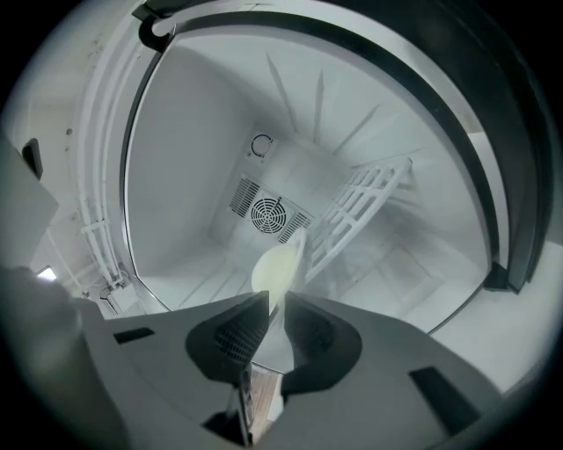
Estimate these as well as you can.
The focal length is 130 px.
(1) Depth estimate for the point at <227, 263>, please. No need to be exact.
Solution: Around 0.34m.
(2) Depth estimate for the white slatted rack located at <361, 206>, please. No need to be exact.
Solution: Around 0.12m.
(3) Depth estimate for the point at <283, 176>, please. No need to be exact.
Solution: Around 0.26m.
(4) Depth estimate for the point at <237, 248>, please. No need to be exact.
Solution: Around 0.34m.
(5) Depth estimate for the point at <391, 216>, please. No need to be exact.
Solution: Around 0.22m.
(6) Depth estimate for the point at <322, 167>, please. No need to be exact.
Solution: Around 0.24m.
